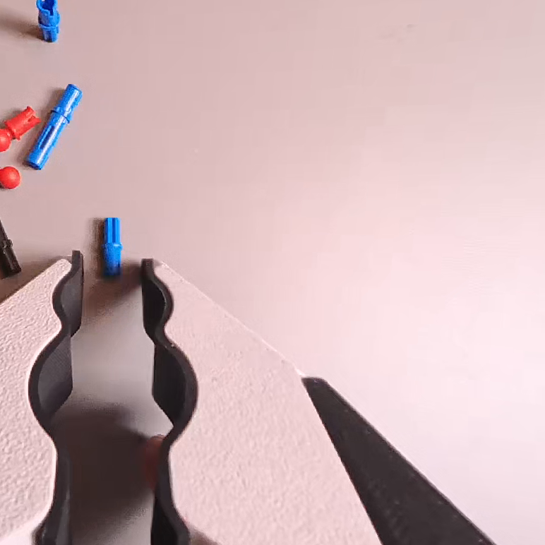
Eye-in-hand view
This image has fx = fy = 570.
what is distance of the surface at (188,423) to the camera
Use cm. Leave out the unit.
8.3
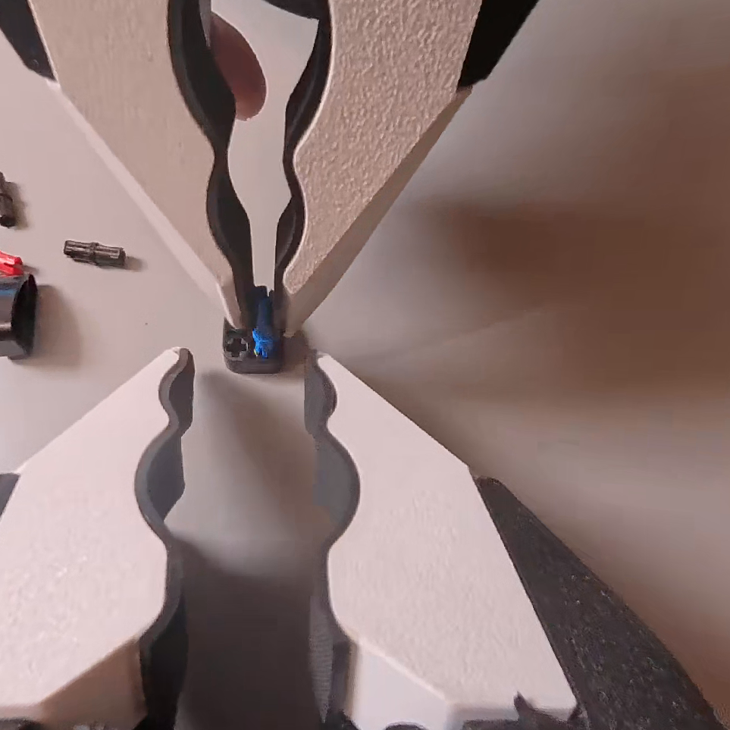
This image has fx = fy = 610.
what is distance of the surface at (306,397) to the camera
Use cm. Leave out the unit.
13.0
